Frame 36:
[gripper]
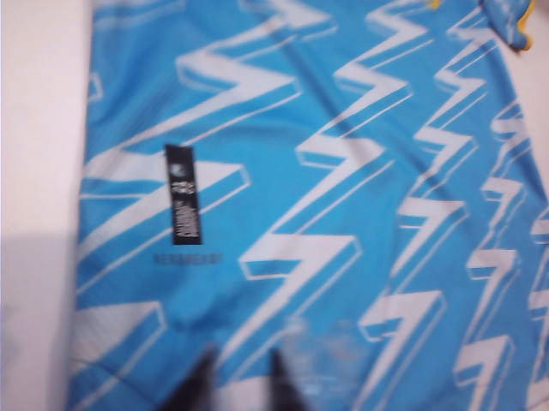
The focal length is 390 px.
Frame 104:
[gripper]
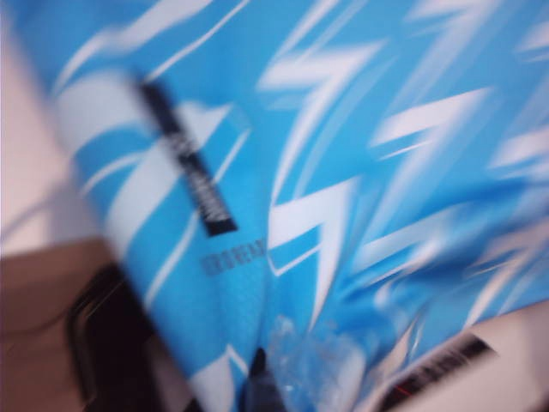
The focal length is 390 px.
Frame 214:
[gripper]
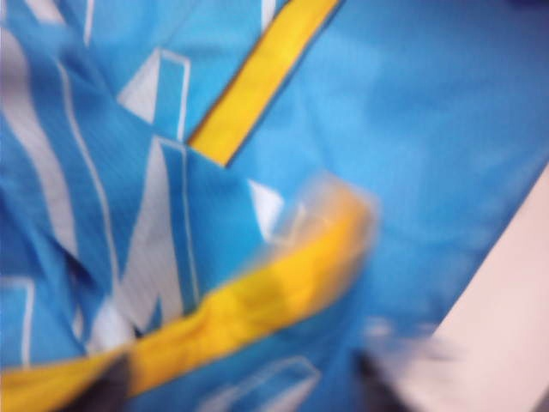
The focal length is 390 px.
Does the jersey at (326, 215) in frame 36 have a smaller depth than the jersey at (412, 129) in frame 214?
No.

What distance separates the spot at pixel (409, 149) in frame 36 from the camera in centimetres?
32.0

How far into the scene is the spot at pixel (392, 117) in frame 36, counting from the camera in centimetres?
31.8

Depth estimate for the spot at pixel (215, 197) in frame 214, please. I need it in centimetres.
16.1

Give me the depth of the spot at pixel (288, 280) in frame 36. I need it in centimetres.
22.1

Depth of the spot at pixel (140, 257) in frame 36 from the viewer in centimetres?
17.7

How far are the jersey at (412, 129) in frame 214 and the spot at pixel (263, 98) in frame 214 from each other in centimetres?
7.4

